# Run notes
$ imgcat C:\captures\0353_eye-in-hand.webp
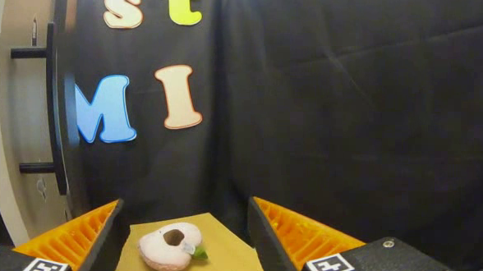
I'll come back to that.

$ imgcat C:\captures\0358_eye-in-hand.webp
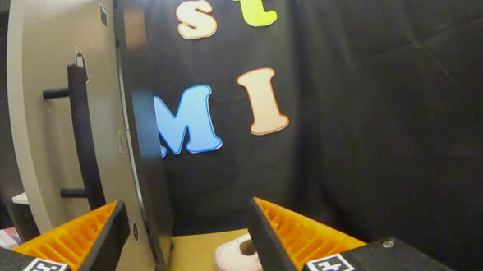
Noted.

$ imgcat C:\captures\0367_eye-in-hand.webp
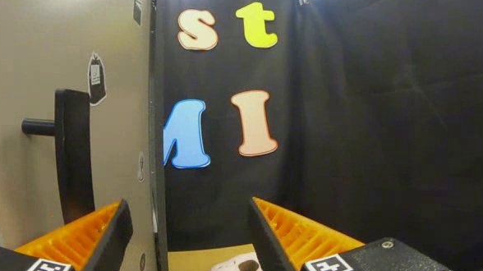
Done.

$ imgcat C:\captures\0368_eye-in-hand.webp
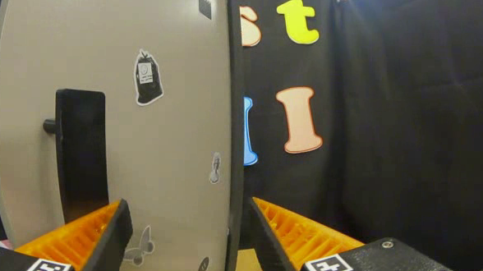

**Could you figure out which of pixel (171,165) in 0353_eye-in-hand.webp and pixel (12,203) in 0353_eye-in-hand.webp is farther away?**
pixel (171,165) in 0353_eye-in-hand.webp

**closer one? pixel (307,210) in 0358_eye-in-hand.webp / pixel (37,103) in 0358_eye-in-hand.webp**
pixel (37,103) in 0358_eye-in-hand.webp

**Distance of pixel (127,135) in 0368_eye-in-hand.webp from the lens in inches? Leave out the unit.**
7.8

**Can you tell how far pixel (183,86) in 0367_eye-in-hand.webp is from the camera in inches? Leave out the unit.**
39.0

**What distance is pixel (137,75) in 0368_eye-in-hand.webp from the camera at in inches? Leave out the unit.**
8.0

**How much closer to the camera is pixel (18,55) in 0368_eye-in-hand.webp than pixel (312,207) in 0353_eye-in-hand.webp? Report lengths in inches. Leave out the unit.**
31.3

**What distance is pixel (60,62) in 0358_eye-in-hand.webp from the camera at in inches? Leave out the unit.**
7.7

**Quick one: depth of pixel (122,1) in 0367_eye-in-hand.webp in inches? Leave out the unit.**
9.7

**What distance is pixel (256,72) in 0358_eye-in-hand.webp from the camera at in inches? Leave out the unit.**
41.9

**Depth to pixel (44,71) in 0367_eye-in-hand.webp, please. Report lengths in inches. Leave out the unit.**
4.6

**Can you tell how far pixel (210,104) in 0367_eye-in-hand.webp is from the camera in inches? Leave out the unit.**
40.2

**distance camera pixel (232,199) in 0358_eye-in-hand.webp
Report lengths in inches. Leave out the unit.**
42.1

